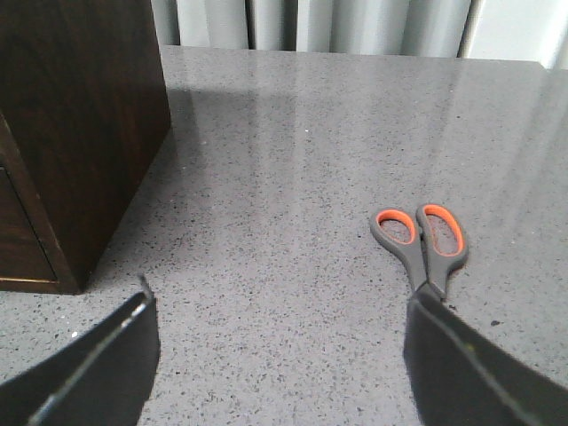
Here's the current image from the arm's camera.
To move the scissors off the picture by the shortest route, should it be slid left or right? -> right
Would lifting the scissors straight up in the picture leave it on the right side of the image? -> yes
